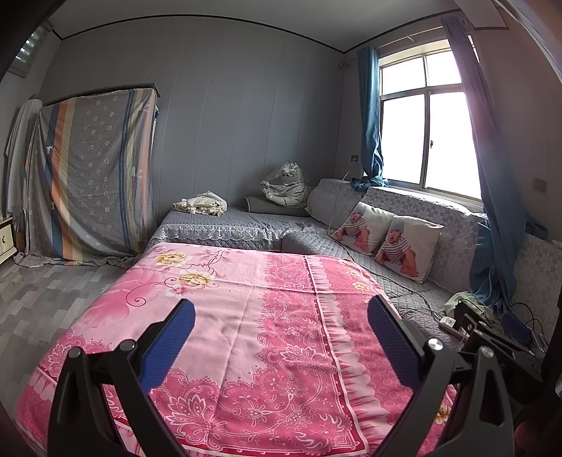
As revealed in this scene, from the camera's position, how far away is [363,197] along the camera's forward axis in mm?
1813

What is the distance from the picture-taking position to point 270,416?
0.204m

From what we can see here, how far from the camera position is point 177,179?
2.131 m

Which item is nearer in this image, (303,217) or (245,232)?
(245,232)

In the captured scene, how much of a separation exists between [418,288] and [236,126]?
231.4 cm

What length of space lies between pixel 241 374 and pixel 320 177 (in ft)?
8.865

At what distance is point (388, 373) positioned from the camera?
0.906 ft

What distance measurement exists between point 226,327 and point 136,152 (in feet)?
5.998

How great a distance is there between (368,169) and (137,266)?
204.7 cm

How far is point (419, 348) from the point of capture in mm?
66

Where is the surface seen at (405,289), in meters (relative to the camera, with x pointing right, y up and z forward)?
(0.610, -0.246, 0.920)

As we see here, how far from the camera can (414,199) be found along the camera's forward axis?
136.0cm

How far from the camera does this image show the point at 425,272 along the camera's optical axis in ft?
3.393

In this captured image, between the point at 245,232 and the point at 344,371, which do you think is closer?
the point at 344,371

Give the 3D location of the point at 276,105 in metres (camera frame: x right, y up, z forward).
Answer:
(-0.063, 1.605, 2.249)

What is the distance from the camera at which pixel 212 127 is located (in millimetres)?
2089

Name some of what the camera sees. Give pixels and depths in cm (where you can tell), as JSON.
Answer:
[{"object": "cabinet", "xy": [91, 168]}, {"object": "pink floral cloth", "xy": [245, 316], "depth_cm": 41.6}, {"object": "plush tiger", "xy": [286, 185], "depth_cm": 237.1}, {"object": "grey quilted sofa", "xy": [403, 218], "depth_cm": 125.0}]
